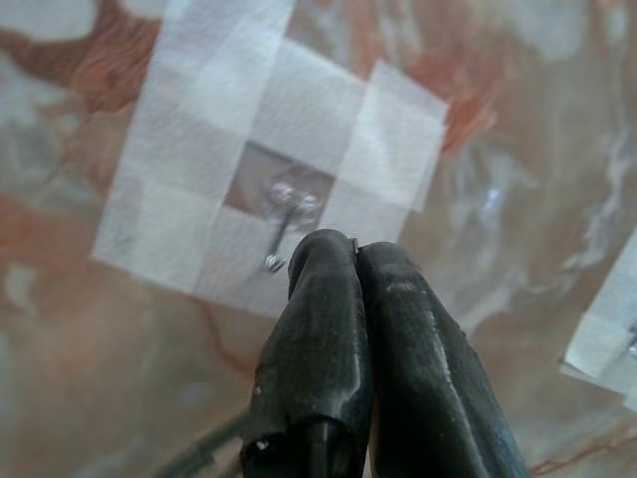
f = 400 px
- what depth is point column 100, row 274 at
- roughly 129 mm
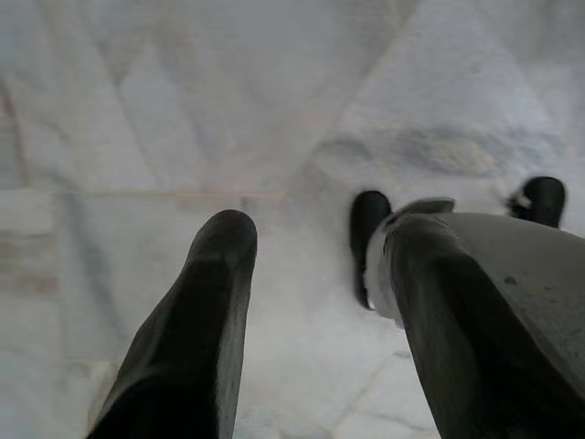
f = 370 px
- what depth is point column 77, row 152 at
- roughly 636 mm
